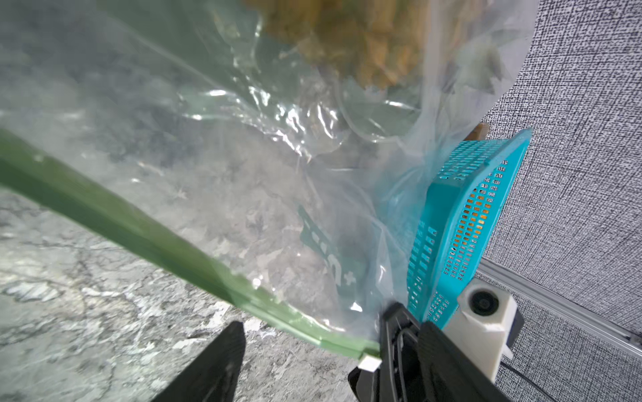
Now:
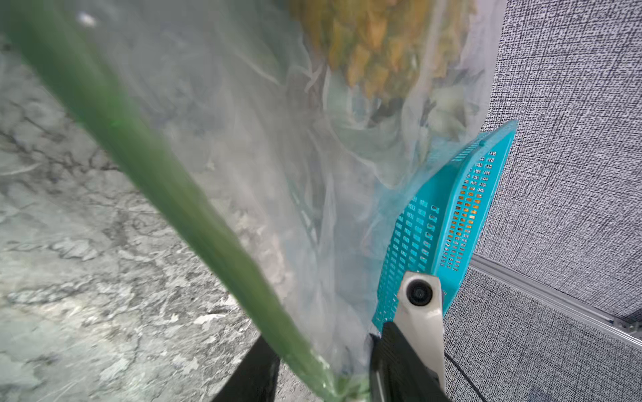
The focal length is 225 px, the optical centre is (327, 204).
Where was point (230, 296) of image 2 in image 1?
[211, 319]
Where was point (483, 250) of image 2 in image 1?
[493, 255]
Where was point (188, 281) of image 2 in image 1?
[163, 310]
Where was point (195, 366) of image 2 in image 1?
hidden
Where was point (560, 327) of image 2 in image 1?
[571, 340]
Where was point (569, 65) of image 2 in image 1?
[596, 65]
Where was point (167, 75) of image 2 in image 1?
[123, 108]
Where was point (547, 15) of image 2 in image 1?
[574, 9]
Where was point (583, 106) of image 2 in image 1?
[610, 110]
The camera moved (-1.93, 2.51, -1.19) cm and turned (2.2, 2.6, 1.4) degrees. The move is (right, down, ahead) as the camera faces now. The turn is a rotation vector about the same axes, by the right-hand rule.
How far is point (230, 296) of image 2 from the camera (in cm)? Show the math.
Match in image 1: (211, 319)
Lens distortion: small, but non-square pixels can throw off triangulation
Depth by eye ≈ 18.6 cm
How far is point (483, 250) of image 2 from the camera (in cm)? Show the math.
Match in image 1: (493, 255)
Lens distortion: small
Corrected for the turn = (493, 255) rotated by (-2.2, -2.6, -1.4) degrees = (480, 259)
Parallax in y = 259 − 250 = 9 px, too small to triangulate
Depth by eye ≈ 76.1 cm
